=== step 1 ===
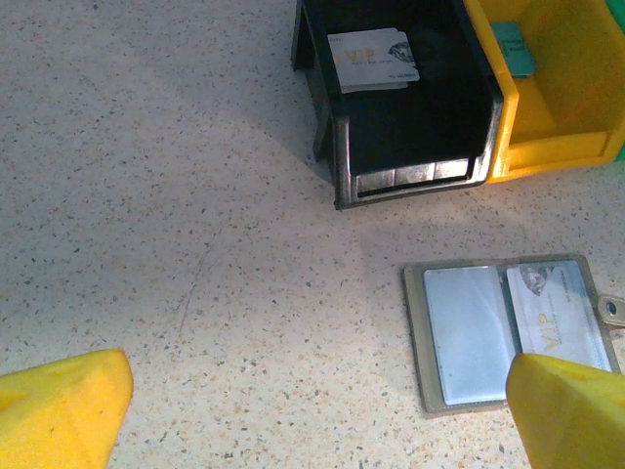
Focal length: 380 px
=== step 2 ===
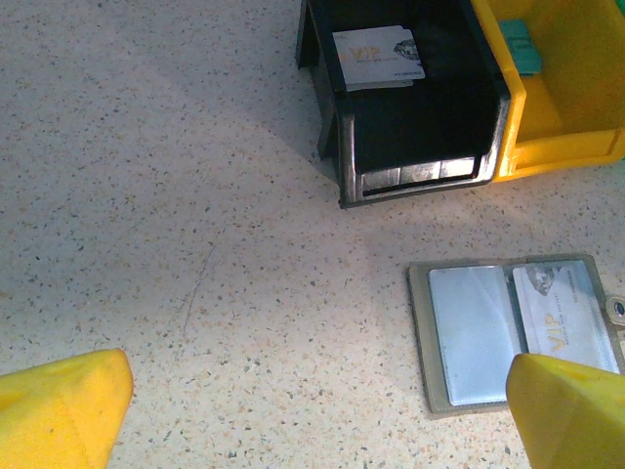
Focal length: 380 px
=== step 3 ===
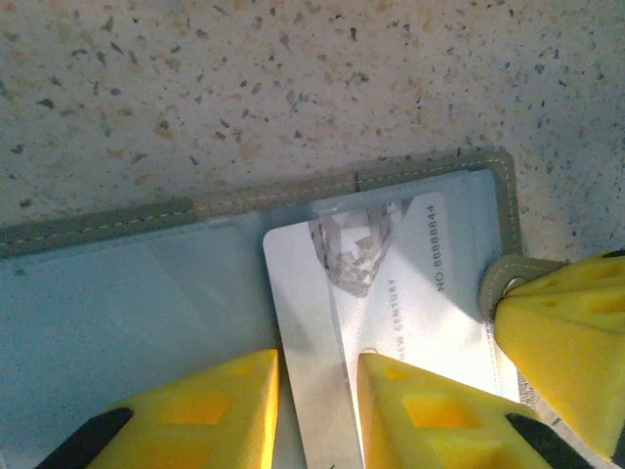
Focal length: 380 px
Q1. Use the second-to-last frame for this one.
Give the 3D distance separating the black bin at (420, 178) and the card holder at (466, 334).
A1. Around 118 millimeters.

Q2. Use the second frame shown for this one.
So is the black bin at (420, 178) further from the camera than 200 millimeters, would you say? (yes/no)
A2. Yes.

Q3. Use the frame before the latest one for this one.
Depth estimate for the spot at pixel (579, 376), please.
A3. Around 76 millimeters.

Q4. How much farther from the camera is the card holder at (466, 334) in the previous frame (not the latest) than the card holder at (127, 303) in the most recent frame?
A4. 186 millimeters.

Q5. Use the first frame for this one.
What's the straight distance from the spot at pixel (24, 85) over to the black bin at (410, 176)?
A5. Around 313 millimeters.

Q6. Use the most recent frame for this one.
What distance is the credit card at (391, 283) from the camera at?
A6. Around 112 millimeters.

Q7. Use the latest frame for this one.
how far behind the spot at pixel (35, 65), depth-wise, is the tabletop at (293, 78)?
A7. Around 20 millimeters.

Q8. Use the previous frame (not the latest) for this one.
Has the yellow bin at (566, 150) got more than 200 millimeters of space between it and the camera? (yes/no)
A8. Yes.

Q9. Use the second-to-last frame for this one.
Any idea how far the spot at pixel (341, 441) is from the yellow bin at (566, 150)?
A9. Around 271 millimeters.

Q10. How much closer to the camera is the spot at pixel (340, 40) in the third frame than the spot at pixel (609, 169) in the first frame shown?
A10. 243 millimeters.

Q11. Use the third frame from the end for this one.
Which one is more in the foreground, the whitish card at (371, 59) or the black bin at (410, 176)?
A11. The black bin.

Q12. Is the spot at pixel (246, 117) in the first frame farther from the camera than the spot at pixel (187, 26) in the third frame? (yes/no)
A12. Yes.

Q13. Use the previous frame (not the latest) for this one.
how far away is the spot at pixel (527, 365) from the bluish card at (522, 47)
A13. Around 376 millimeters.

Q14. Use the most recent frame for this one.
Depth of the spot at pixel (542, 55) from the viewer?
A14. Around 130 millimeters.

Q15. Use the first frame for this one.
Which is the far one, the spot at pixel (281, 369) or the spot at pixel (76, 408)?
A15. The spot at pixel (281, 369).

